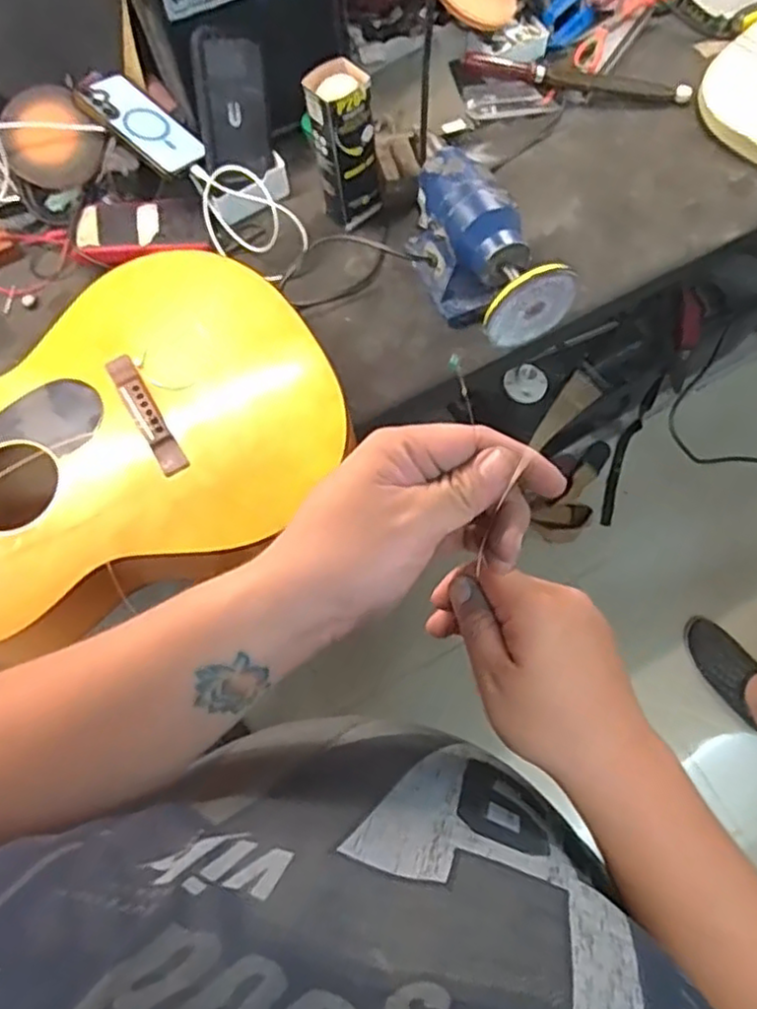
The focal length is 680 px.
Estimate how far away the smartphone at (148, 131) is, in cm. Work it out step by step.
Opposite edges: (88, 79), (192, 167)
Real size parallel to the image plane ~ 17.4 cm
Size in the image = sqrt((192 - 88)**2 + (167 - 79)**2) = 136 px
Distance from the camera = focal length * real size / size in the image = 680 * 17.4 / 136 = 87.0 cm
